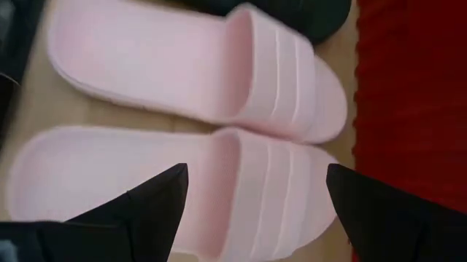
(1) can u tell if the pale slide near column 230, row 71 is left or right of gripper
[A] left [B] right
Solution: A
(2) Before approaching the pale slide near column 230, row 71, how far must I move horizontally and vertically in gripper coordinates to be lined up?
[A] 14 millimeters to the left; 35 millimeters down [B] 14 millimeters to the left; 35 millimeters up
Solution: B
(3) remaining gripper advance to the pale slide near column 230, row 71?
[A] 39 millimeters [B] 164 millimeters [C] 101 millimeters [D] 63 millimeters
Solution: C
